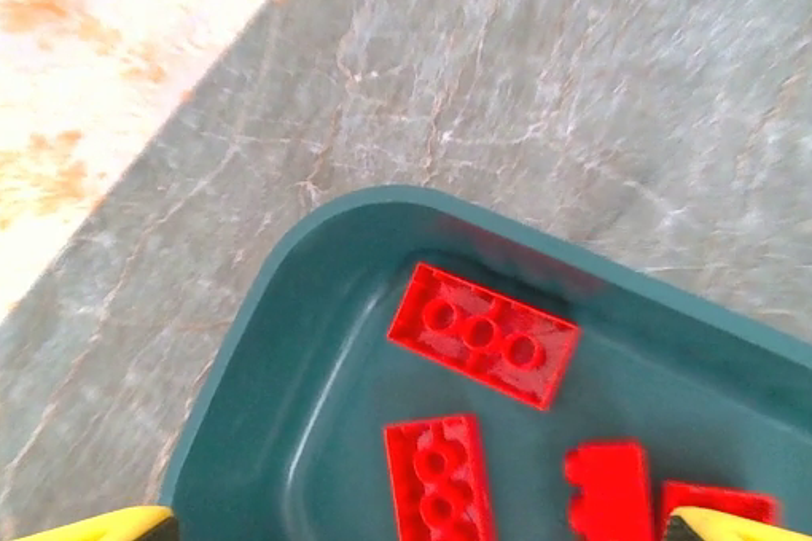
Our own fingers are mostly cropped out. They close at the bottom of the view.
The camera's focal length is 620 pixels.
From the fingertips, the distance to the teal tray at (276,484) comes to 18 centimeters.
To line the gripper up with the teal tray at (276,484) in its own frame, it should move 6 centimeters to the left and 10 centimeters down.
